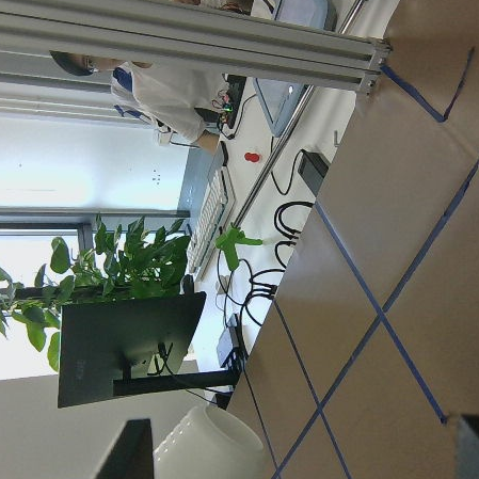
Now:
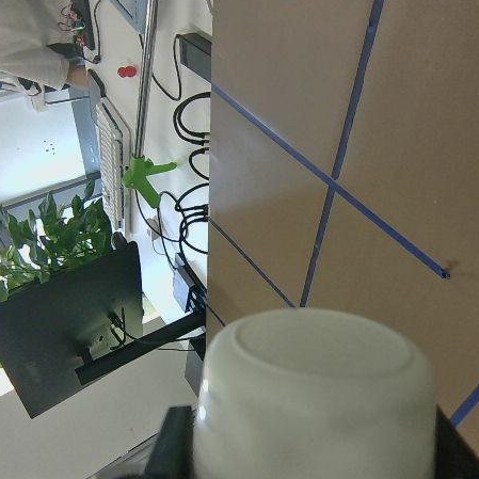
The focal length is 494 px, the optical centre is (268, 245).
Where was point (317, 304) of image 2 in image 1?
[336, 404]
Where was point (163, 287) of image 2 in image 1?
[210, 338]
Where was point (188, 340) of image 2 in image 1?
[214, 393]
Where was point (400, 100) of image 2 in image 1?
[449, 276]
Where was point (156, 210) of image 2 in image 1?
[230, 272]
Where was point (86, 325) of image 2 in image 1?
[137, 347]
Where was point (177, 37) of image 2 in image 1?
[301, 151]
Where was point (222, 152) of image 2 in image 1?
[304, 252]
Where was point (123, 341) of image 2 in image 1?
[160, 372]
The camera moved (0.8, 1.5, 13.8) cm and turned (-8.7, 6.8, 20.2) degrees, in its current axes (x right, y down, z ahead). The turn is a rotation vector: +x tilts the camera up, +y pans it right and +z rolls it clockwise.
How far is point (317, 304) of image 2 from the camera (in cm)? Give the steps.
Same point in image 1: (336, 404)
Lens distortion: small
Without the rotation = (336, 404) rotated by (8.7, -6.8, -20.2) degrees = (312, 303)
Shift in x = 312 - 317 = -5 px, too small to triangulate
Depth by eye ≈ 66.8 cm
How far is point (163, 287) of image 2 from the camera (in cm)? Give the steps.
Same point in image 1: (210, 338)
Lens distortion: small
Without the rotation = (210, 338) rotated by (8.7, -6.8, -20.2) degrees = (175, 289)
Shift in x = 175 - 163 = 12 px
Pixels from centre = 175 - 268 = -93 px
Depth = (focal length × move right - pixels from centre × move ahead) / shift = (494 × 0.8 - (-93) × 13.8) / 12 = (395.2 - (-1283.4)) / 12 = 1678.6 / 12 = 139.9 cm
